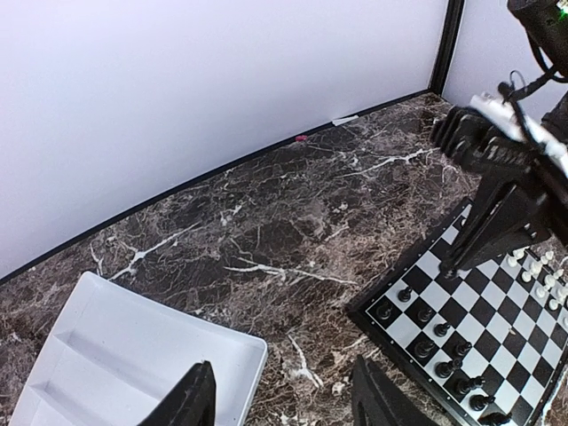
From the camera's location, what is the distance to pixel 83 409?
0.266 m

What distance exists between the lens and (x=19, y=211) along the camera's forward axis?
0.364 meters

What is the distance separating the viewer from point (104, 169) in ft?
1.372

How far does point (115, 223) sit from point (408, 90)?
71.9 cm

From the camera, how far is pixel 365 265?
1.254 ft

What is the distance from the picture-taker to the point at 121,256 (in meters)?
0.409

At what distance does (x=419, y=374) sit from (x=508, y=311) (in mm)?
155

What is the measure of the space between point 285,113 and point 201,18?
0.242m

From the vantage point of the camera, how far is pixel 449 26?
1.869 feet

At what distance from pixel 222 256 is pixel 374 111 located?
47.1 cm

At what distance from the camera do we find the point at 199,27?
353 mm

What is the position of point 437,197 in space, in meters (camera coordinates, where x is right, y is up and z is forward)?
(0.263, 0.027, 0.449)

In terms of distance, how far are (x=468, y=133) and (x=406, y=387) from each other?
290 millimetres

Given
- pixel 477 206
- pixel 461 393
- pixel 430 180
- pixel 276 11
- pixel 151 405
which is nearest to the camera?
pixel 477 206

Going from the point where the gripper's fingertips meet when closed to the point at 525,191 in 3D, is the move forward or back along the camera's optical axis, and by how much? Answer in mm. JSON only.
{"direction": "forward", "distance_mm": 46}

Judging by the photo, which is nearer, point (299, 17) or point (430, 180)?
point (299, 17)

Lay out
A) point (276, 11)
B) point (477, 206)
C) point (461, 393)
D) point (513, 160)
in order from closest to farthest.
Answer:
point (513, 160) < point (477, 206) < point (461, 393) < point (276, 11)

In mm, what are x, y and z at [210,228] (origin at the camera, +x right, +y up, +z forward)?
(-95, -21, 433)

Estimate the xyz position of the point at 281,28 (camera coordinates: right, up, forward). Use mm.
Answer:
(8, 289, 416)

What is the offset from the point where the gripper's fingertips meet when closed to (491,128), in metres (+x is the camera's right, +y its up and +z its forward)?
(0.093, 0.092, 0.017)

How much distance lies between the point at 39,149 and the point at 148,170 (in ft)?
0.603

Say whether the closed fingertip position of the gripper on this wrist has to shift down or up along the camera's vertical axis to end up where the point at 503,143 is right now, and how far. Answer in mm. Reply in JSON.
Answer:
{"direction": "up", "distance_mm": 85}

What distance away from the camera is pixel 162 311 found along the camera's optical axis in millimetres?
344

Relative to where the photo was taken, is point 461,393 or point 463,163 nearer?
point 463,163

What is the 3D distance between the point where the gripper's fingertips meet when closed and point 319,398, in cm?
24.2

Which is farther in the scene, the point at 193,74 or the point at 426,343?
the point at 193,74

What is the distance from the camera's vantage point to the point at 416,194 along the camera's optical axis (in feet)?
1.493
